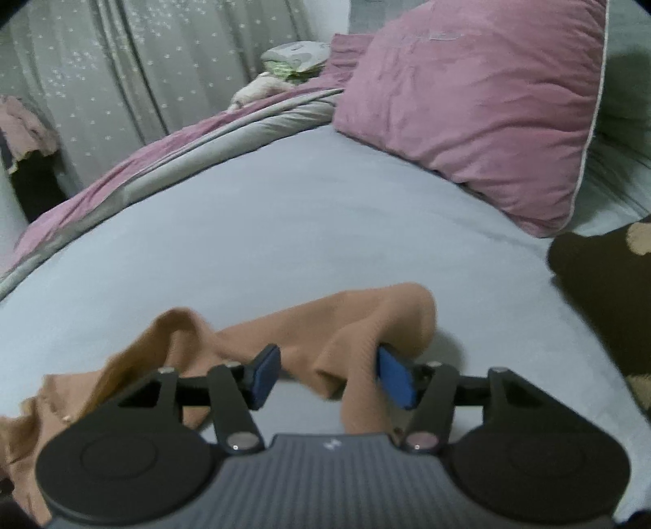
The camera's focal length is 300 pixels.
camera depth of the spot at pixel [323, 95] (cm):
76.4
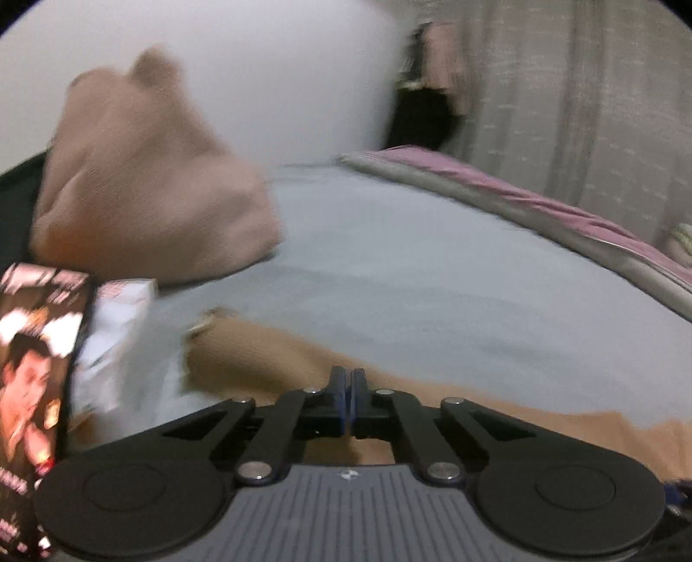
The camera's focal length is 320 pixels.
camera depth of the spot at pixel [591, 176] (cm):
155.4
